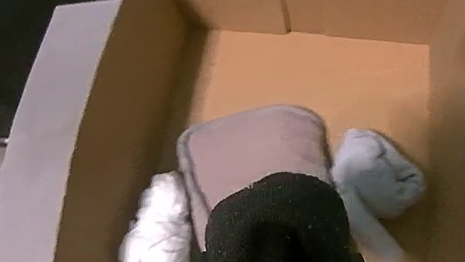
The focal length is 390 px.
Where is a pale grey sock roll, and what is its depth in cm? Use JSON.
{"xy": [380, 172], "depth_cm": 24.1}
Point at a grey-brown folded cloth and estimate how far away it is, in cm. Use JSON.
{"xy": [256, 140], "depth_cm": 27.3}
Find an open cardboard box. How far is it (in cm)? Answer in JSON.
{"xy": [129, 89], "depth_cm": 25.1}
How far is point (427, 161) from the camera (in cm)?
28.1
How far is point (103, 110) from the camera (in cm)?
22.3
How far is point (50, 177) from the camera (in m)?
0.313
